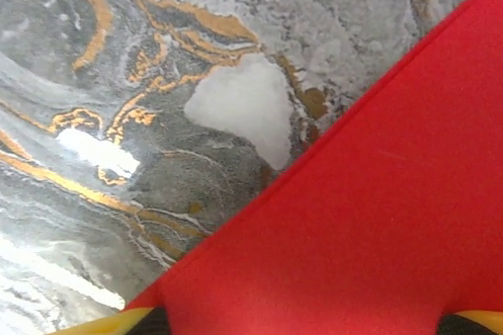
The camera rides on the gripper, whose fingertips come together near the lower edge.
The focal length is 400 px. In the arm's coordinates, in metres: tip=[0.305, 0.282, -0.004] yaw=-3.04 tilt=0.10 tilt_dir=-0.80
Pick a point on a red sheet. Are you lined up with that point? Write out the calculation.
Red sheet: pixel (469, 188)
Spot straight below the gripper: (311, 321)
Offset right in the picture: about 0.031 m
Offset up in the picture: about 0.036 m
Picture right, in the arm's axes = (cos(yaw), sin(yaw)) = (cos(-3.04), sin(-3.04)) = (-0.995, -0.101)
Picture up, in the arm's axes = (-sin(yaw), cos(yaw)) = (0.101, -0.995)
Move = offset right * picture right + offset up * picture up = 0.031 * (-0.995, -0.101) + 0.036 * (0.101, -0.995) = (-0.027, -0.039) m
New position = tip + move = (0.305, 0.282) + (-0.027, -0.039) = (0.278, 0.243) m
Distance to move = sqrt((-0.027)^2 + (-0.039)^2) = 0.047 m
Lined up (within 0.02 m)? 0.047 >= 0.02, so no
